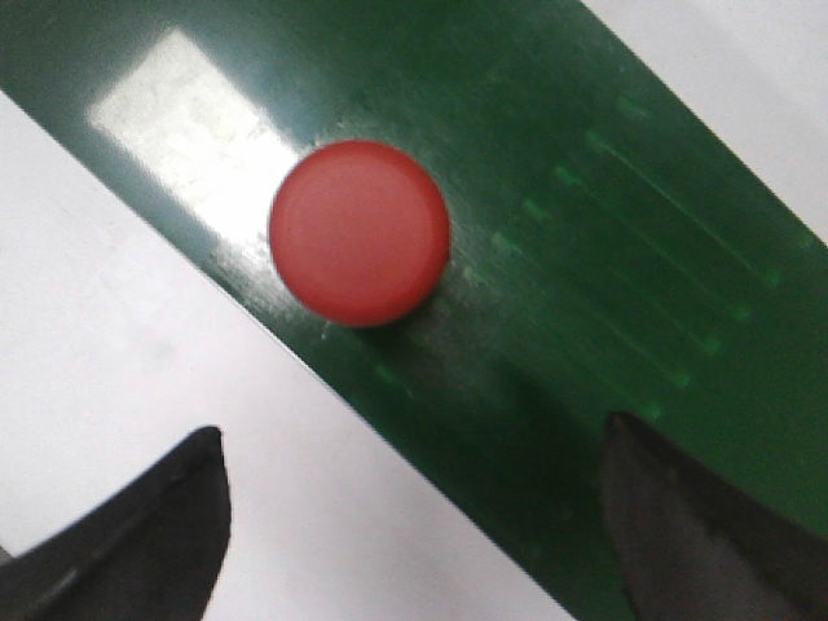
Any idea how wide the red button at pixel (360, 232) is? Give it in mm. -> It measures about 35 mm.
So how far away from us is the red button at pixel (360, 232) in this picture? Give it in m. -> Approximately 0.121 m.
